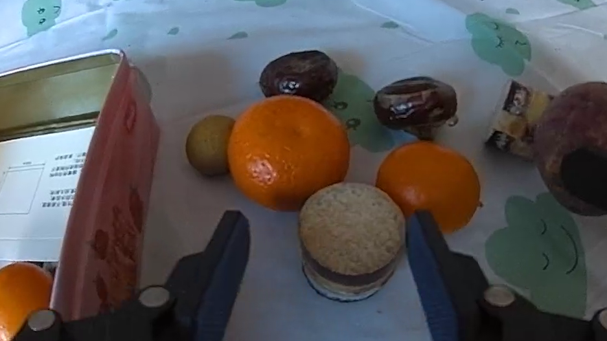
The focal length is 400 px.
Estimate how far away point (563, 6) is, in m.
0.296
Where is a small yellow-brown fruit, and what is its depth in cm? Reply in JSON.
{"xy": [208, 143], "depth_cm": 16.2}
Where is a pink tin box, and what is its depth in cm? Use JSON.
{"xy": [107, 196], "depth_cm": 12.4}
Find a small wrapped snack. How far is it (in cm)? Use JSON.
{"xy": [513, 119], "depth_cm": 16.0}
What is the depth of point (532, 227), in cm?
14.9
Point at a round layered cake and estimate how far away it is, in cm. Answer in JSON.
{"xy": [350, 241], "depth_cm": 11.7}
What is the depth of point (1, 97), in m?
0.171
